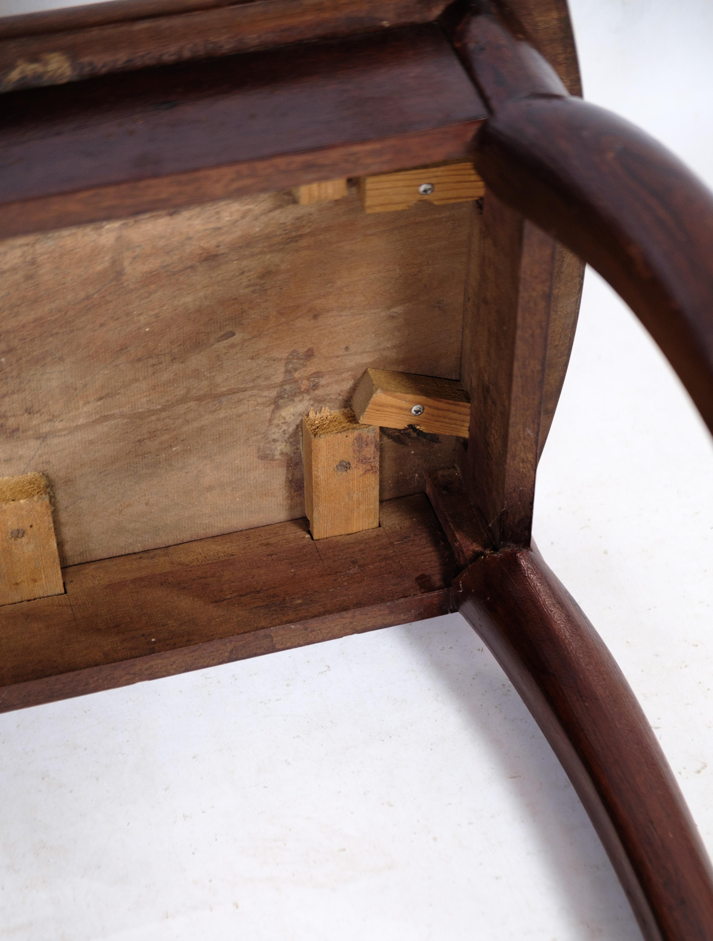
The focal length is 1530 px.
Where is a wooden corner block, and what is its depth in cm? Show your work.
Location: (340, 473)
Opposite edges: (335, 411), (344, 535)
Apparent span = √((344 - 335)² + (535 - 411)²) = 124 px
True span ≈ 5.3 cm
Distance from the camera = focal length × true span / apparent span = 1530 × 5.3 / 124 = 65.4 cm
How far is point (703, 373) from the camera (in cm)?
45.3
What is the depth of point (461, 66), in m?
0.525
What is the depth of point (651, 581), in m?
0.694
